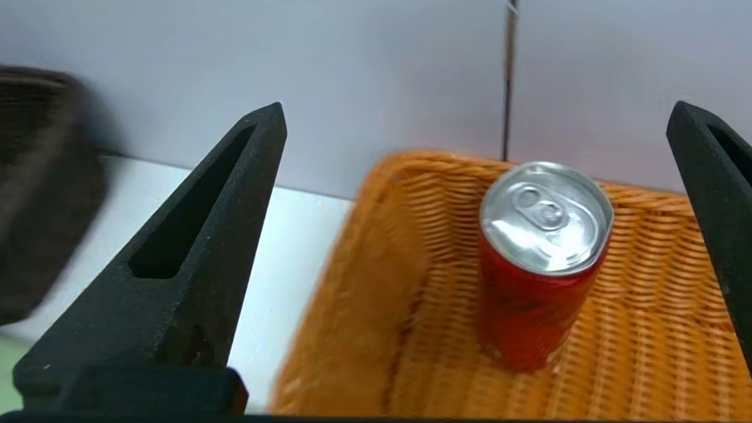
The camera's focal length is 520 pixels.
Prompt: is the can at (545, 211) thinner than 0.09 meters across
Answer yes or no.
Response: Yes

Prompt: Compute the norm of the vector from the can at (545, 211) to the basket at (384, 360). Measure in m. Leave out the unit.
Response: 0.163

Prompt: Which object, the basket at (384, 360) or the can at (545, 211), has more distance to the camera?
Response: basket

